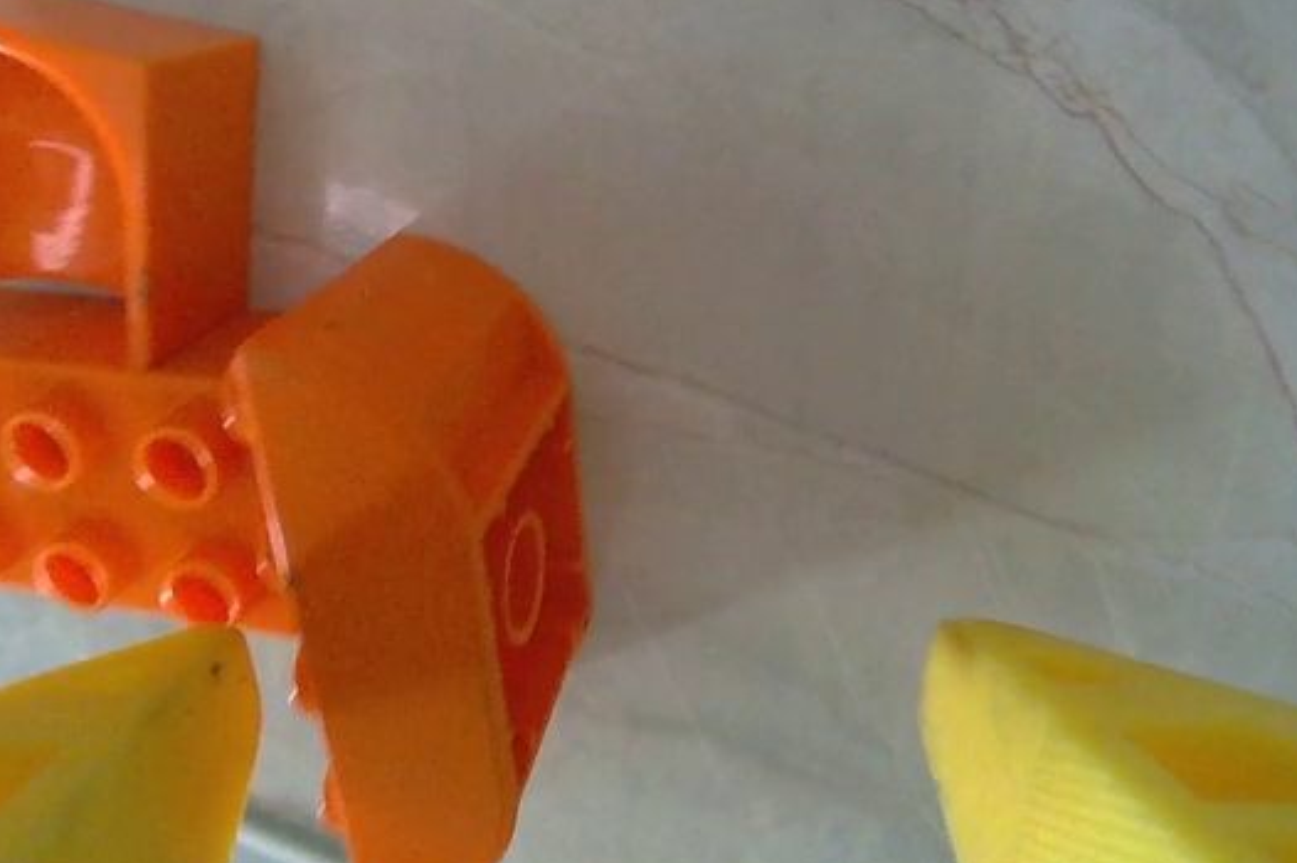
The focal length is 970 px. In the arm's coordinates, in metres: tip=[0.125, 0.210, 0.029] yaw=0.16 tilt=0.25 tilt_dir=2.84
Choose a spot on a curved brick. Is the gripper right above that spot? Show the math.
Curved brick: pixel (422, 528)
Where the gripper would land: (627, 546)
Error right in the picture ≈ -0.011 m
Error up in the picture ≈ 0.020 m
Picture right, in the arm's axes = (cos(yaw), sin(yaw)) = (cos(0.16), sin(0.16)) = (0.987, 0.159)
Picture up, in the arm's axes = (-sin(yaw), cos(yaw)) = (-0.159, 0.987)
Move = error right · picture right + error up · picture up = -0.011 · (0.987, 0.159) + 0.020 · (-0.159, 0.987) = (-0.014, 0.018) m
Goal = tip + move = (0.125, 0.210) + (-0.014, 0.018) = (0.111, 0.228) m
Length of the move = √((-0.014)² + 0.018²) = 0.023 m
Lined up (within 0.02 m)? 0.023 ≥ 0.02, so no
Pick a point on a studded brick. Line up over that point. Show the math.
Studded brick: pixel (16, 491)
Where the gripper would land: (627, 546)
Error right in the picture ≈ -0.066 m
Error up in the picture ≈ 0.009 m
Picture right, in the arm's axes = (cos(yaw), sin(yaw)) = (cos(0.16), sin(0.16)) = (0.987, 0.159)
Picture up, in the arm's axes = (-sin(yaw), cos(yaw)) = (-0.159, 0.987)
Move = error right · picture right + error up · picture up = -0.066 · (0.987, 0.159) + 0.009 · (-0.159, 0.987) = (-0.067, -0.002) m
Goal = tip + move = (0.125, 0.210) + (-0.067, -0.002) = (0.058, 0.208) m
Length of the move = √((-0.067)² + (-0.002)²) = 0.067 m
Lined up already (within 0.02 m)? 0.067 ≥ 0.02, so no
